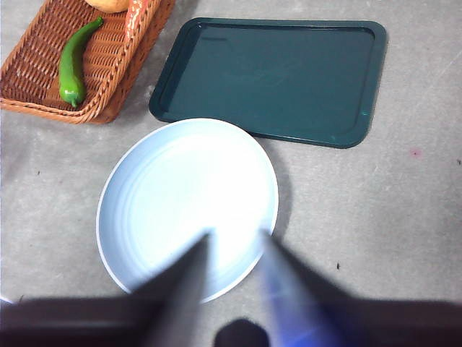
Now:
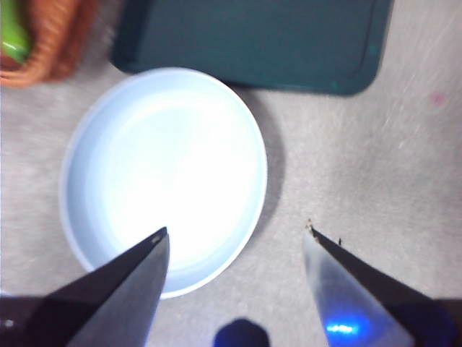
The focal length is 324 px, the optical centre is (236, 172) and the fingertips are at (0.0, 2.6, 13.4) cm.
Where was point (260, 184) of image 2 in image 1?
[272, 213]
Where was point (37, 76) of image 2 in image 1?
[92, 116]
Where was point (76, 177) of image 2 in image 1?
[111, 202]
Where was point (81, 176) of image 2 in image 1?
[114, 204]
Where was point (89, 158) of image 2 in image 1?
[123, 188]
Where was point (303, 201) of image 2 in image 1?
[307, 230]
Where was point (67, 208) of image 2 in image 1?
[99, 231]
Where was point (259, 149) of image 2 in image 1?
[272, 184]
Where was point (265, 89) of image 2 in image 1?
[276, 139]
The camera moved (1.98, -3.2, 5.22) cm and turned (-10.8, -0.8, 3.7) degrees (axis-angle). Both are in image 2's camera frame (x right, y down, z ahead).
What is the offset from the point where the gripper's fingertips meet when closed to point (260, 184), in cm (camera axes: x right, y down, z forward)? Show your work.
Same point in image 1: (272, 213)
Lens distortion: small
Without the rotation = (272, 213) rotated by (10.8, 0.8, -3.7) degrees = (277, 149)
Disparity in y = 149 - 184 = -35 px
Pixels from centre = 149 - 172 = -23 px
Depth = (focal length * move down - pixels from centre * move ahead) / disparity = (324 * (-3.2) - (-23) * 5.22) / (-35) = (-1036.8 - (-120.06)) / (-35) = -916.74 / (-35) = 26.2 cm
Right of the camera = (x - centre x) * depth / focal length = (260 - 236) * 26.2 / 324 = 1.9 cm
Down from the camera = (y - centre y) * depth / focal length = (184 - 172) * 26.2 / 324 = 1.0 cm
Offset = (right, down, depth) - fingertips = (1.9, 1.0, 26.2) - (0.0, 2.6, 13.4) = (1.9, -1.6, 12.8) cm
Between the fingers? no
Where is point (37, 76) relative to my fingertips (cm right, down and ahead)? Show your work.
Same point in image 1: (92, 116)
Lens distortion: small
Without the rotation = (92, 116) rotated by (10.8, 0.8, -3.7) degrees = (85, 61)
Disparity in x = 85 - 37 = 48 px
Pixels from centre = 85 - 236 = -151 px
Depth = (focal length * move right - pixels from centre * move ahead) / disparity = (324 * 1.98 - (-151) * 5.22) / 48 = (641.52 - (-788.22)) / 48 = 1429.74 / 48 = 29.8 cm
Right of the camera: about -18.2 cm
Down from the camera: about -8.7 cm
Offset = (right, down, depth) - fingertips = (-18.2, -8.7, 29.8) - (0.0, 2.6, 13.4) = (-18.2, -11.3, 16.4) cm
Between the fingers? no
